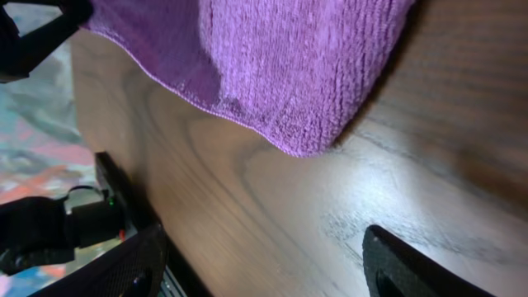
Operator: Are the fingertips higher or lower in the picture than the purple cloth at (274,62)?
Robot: Lower
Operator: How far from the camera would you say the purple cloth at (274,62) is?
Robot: About 6.7 inches
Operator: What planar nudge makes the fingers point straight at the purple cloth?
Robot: Right 0.3 inches / up 1.9 inches
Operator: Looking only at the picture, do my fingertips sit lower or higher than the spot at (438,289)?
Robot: Higher
